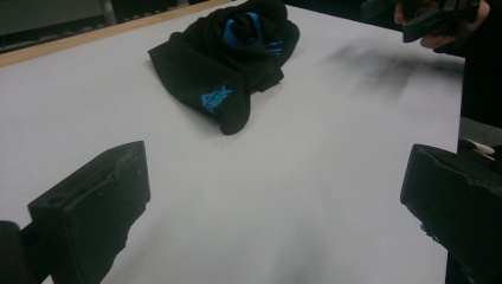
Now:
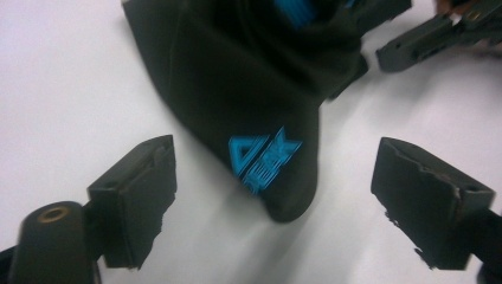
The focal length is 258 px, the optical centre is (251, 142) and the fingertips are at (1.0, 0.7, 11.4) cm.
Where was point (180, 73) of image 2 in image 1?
[178, 74]
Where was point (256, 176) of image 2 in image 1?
[212, 103]
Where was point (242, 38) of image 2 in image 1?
[207, 54]
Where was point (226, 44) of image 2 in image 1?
[200, 56]
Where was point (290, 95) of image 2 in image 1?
[227, 72]
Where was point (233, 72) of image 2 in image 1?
[203, 67]
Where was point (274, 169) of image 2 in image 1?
[220, 100]
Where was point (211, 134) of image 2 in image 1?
[193, 96]
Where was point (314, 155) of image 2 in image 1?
[241, 99]
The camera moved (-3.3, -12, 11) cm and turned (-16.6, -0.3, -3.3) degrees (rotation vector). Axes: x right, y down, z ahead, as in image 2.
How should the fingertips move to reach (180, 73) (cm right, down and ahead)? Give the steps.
Same point in image 1: (178, 74)
Lens distortion: small
Without the rotation = (178, 74) rotated by (16.6, 0.3, 3.3) degrees = (177, -20)
Parallax in y = -20 - 73 = -93 px
Pixels from centre = -20 - 142 = -162 px
Depth = (focal length · move down - pixels from centre · move ahead) / parallax = (258 · (-12) - (-162) · 11) / (-93) = (-3096 - (-1782)) / (-93) = -1314 / (-93) = 14.1 cm
Right of the camera = (x - centre x) · depth / focal length = (180 - 251) · 14.1 / 258 = -3.9 cm
Down from the camera = (y - centre y) · depth / focal length = (73 - 142) · 14.1 / 258 = -3.8 cm
Offset = (right, down, depth) - fingertips = (-3.9, -3.8, 14.1) - (1.0, 0.7, 11.4) = (-4.9, -4.5, 2.7) cm
Would closing now pinch that exact spot? no
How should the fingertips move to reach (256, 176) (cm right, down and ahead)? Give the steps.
Same point in image 1: (212, 103)
Lens distortion: small
Without the rotation = (212, 103) rotated by (16.6, 0.3, 3.3) degrees = (215, 18)
Parallax in y = 18 - 176 = -158 px
Pixels from centre = 18 - 142 = -124 px
Depth = (focal length · move down - pixels from centre · move ahead) / parallax = (258 · (-12) - (-124) · 11) / (-158) = (-3096 - (-1364)) / (-158) = -1732 / (-158) = 11.0 cm
Right of the camera = (x - centre x) · depth / focal length = (256 - 251) · 11.0 / 258 = 0.2 cm
Down from the camera = (y - centre y) · depth / focal length = (176 - 142) · 11.0 / 258 = 1.4 cm
Offset = (right, down, depth) - fingertips = (0.2, 1.4, 11.0) - (1.0, 0.7, 11.4) = (-0.8, 0.7, -0.4) cm
Would closing now pinch that exact spot? yes
